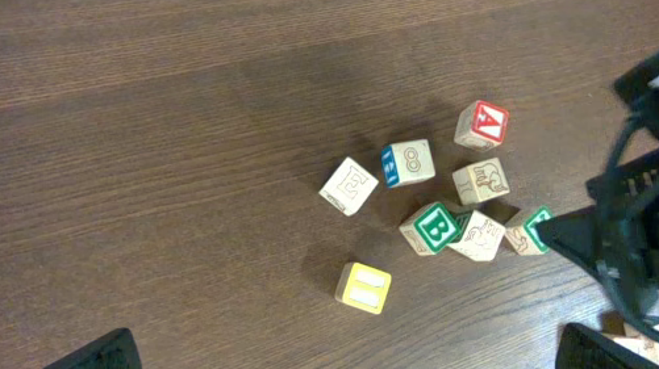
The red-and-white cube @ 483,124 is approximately 4 centimeters in width.
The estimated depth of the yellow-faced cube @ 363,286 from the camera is 31 centimeters.
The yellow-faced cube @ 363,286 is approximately 4 centimeters in width.
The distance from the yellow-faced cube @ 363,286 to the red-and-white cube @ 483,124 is 17 centimeters.
